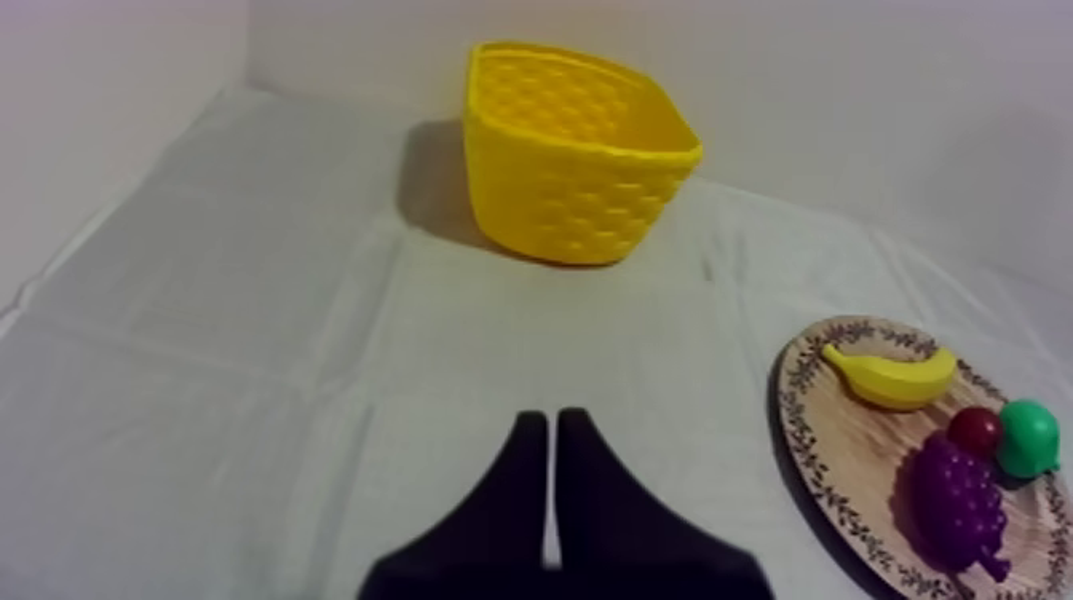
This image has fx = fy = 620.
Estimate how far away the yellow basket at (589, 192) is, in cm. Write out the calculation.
Real size ≈ 17.0 cm
Opposite edges: (465, 140), (685, 176)
Size in pixels = √((685 - 465)² + (176 - 140)²) = 223 px
Depth = focal length · real size / size in pixels = 620 · 17.0 / 223 = 47.3 cm
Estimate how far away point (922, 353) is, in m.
0.507
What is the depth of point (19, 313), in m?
0.326
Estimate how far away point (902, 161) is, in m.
0.674
